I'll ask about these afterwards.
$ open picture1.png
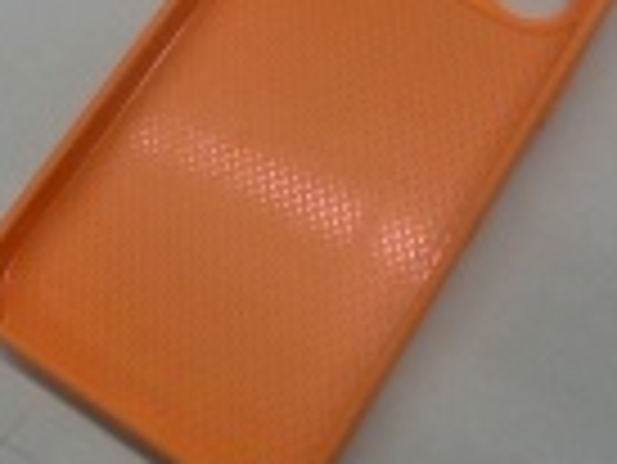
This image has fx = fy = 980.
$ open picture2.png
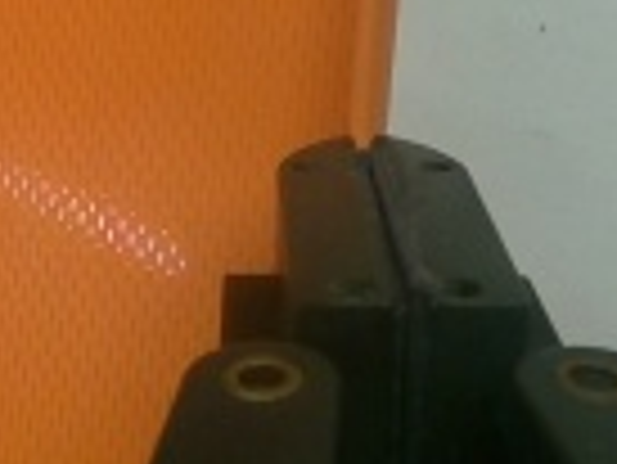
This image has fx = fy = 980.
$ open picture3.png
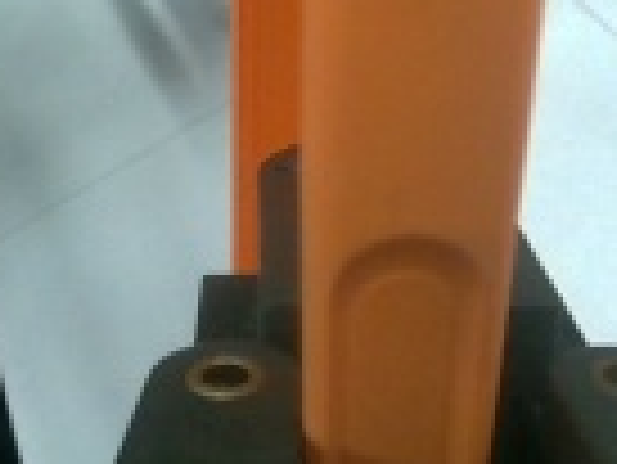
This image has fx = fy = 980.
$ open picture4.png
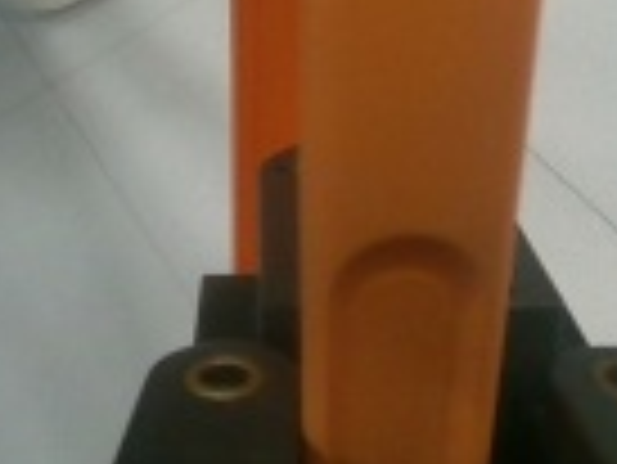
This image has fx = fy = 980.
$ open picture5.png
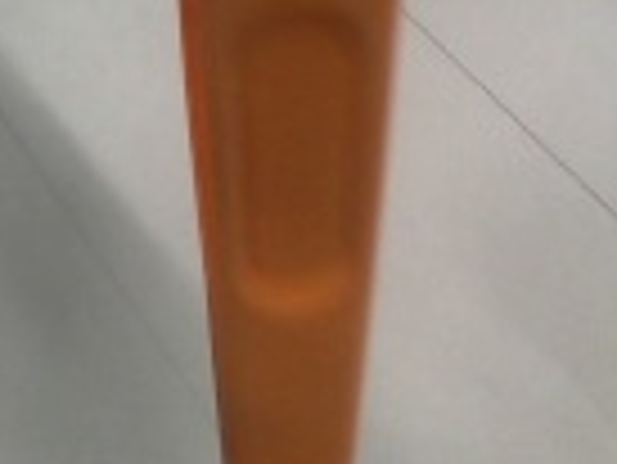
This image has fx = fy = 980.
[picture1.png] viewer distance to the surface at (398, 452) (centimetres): 18
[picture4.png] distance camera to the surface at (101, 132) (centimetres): 29
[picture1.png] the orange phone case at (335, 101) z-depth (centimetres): 20
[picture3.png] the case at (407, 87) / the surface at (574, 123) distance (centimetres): 22
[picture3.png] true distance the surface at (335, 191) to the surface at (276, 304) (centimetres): 3
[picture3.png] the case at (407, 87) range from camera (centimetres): 6
